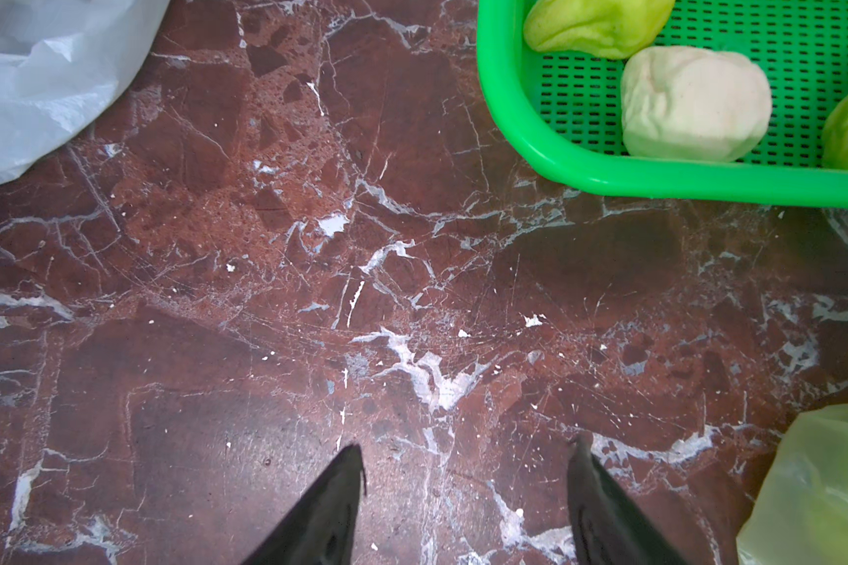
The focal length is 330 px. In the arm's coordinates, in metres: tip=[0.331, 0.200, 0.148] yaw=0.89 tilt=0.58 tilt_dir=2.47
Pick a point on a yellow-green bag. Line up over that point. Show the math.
Yellow-green bag: at (845, 486)
Going straight down, the gripper lands at: (466, 374)
Error right in the image ≈ 0.212 m
Error up in the image ≈ -0.049 m
Image right, in the arm's axes = (cos(yaw), sin(yaw)) = (cos(0.89), sin(0.89)) = (0.629, 0.777)
Image up, in the arm's axes = (-sin(yaw), cos(yaw)) = (-0.777, 0.629)
Move = error right × image right + error up × image up = 0.212 × (0.629, 0.777) + (-0.049) × (-0.777, 0.629) = (0.171, 0.134) m
New position = tip + move = (0.331, 0.200) + (0.171, 0.134) = (0.502, 0.334) m
Distance to move = √(0.171² + 0.134²) = 0.217 m
Lined up before the move (within 0.02 m)? 0.217 ≥ 0.02, so no
